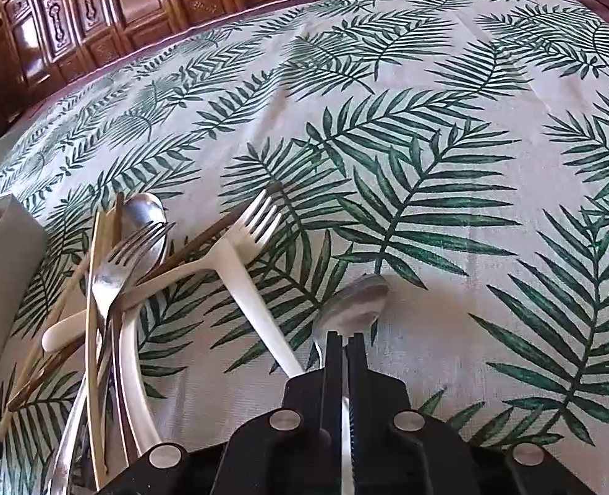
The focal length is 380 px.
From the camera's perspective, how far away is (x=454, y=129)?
0.688 feet

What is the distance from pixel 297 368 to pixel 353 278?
49 mm

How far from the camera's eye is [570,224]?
0.479 ft

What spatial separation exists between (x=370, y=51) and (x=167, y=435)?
328mm

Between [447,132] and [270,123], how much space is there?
0.417ft

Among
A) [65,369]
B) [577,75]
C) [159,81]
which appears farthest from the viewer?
[159,81]

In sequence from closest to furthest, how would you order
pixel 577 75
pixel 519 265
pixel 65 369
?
pixel 519 265
pixel 65 369
pixel 577 75

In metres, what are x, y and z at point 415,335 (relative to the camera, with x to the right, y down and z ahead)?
(0.043, 0.034, 0.141)

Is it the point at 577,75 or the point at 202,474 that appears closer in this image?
the point at 202,474

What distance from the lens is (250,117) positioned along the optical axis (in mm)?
285

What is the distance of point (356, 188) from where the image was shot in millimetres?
201

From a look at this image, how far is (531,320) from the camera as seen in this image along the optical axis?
12.8 cm

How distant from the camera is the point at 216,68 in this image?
39.0 cm

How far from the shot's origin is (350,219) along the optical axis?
188 millimetres

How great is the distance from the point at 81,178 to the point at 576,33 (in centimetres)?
51.1

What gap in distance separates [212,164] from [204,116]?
0.082m

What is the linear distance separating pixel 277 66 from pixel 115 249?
0.245 metres

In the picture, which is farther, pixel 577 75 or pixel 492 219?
pixel 577 75

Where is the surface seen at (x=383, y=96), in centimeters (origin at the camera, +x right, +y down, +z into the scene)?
(5.4, -10.8, 25.1)

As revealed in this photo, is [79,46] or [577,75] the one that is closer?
[577,75]

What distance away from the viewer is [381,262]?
0.167 meters

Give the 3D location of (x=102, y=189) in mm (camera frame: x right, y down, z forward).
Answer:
(-177, -50, 296)

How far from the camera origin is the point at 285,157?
0.777 feet
